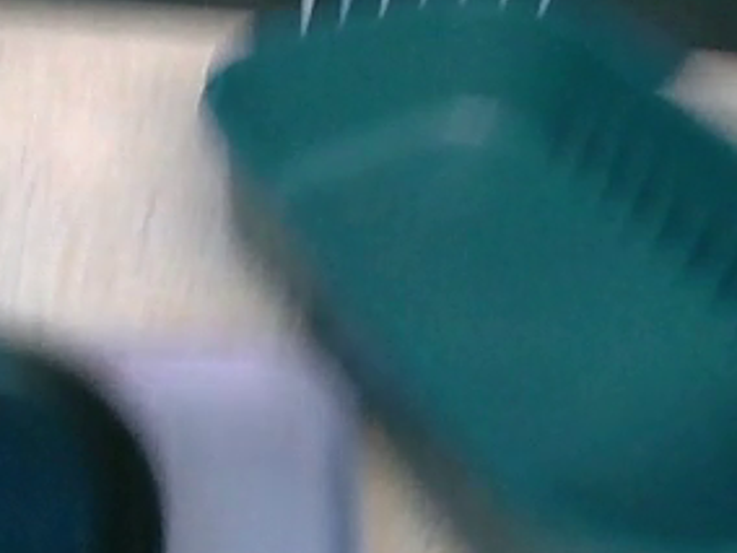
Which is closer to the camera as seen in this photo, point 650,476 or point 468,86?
point 650,476

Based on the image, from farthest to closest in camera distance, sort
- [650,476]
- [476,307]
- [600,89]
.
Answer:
[600,89] > [476,307] > [650,476]

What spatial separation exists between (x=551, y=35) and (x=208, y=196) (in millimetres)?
155

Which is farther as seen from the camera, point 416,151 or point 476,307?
point 416,151

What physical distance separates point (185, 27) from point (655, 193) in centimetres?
23.7

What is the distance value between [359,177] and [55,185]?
0.405 ft

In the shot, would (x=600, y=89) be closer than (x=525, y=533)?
No

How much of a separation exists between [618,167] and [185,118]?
0.602 feet

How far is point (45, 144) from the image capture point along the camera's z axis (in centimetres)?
41.8

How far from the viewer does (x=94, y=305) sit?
0.36 m

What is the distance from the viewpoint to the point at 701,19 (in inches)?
19.00

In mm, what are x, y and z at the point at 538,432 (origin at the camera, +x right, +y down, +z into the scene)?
(55, 50, 334)

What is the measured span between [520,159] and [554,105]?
0.03 m

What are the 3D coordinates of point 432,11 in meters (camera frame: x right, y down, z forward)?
(0.025, -0.108, 0.413)

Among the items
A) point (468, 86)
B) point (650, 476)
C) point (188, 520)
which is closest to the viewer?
point (188, 520)

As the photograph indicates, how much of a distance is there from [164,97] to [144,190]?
6.4 centimetres

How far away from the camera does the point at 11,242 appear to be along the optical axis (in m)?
0.38

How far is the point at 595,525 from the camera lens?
1.021 feet

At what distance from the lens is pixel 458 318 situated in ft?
1.21

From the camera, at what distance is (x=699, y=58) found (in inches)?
19.59

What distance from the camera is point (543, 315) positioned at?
1.218 feet

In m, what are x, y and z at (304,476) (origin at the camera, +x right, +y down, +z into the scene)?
(-0.020, 0.062, 0.313)

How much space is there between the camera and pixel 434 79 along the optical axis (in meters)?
0.43
